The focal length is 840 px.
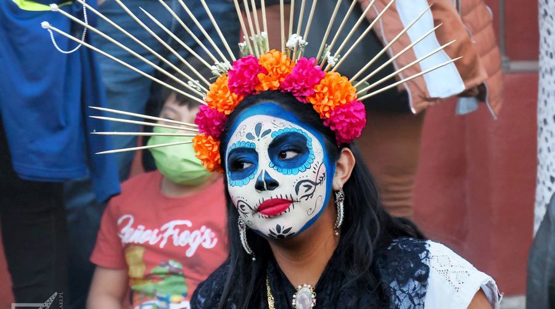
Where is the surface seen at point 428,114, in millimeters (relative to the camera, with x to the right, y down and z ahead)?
(718, -192, 3977)

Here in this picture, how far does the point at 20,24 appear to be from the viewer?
3.52m

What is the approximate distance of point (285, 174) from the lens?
228cm

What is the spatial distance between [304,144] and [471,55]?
1.85 m

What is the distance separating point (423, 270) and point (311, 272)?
337 millimetres

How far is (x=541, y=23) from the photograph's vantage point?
12.8 ft

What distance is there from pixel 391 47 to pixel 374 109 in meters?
0.29

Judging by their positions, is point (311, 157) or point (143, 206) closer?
point (311, 157)

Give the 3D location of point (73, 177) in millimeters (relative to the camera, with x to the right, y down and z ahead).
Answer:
(-890, 98, 3658)

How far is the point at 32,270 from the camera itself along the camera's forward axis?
142 inches

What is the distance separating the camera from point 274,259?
254cm

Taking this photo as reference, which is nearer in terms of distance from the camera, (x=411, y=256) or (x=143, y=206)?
(x=411, y=256)

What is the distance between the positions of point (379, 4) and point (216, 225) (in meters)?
1.23

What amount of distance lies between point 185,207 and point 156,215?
0.43ft

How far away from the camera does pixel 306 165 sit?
2.31 m

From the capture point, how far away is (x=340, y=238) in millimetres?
2471

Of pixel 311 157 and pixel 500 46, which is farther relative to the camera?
pixel 500 46

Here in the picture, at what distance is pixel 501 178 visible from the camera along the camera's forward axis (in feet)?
13.4

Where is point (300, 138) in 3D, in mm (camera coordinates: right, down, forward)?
(65, -46, 2348)

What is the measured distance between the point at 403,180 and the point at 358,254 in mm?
1634

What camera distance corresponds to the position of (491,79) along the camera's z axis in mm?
3998
